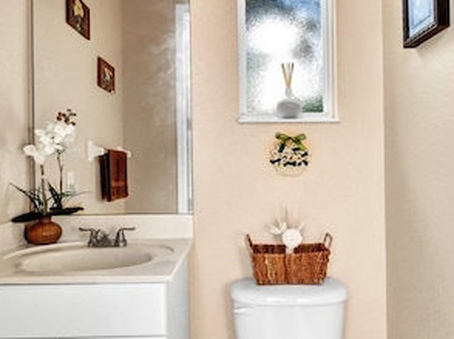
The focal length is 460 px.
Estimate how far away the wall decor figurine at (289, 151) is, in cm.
194.4
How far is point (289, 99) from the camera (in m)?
1.916
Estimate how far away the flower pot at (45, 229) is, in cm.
179.9
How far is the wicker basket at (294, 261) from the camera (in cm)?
180.3
